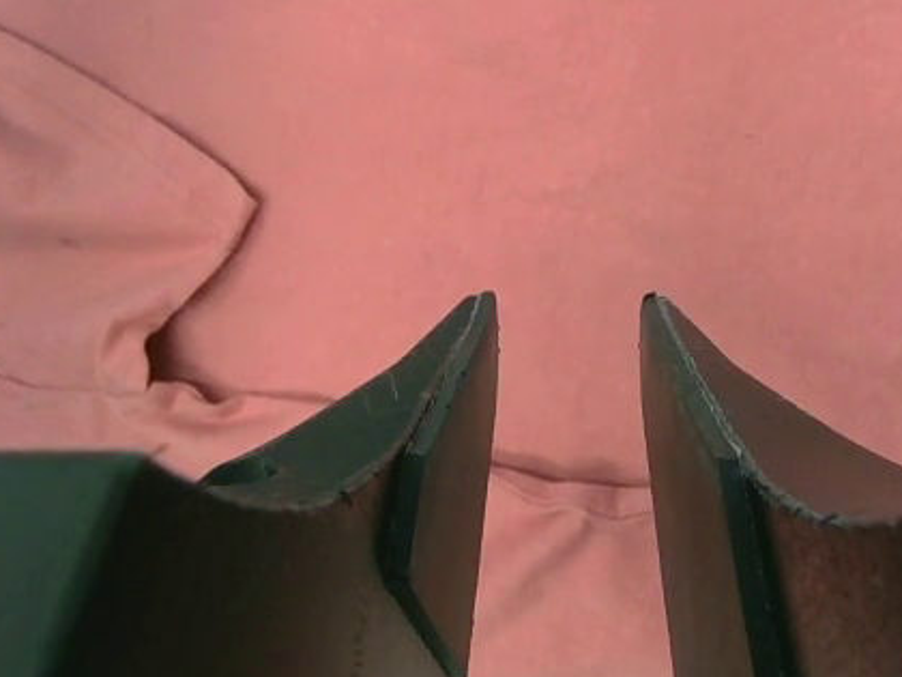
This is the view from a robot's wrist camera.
To grasp the cloth at x=860, y=71, the jaws have to slide right.
The along-axis distance from the fingertips to the cloth at x=860, y=71 works out to 0.115 m.
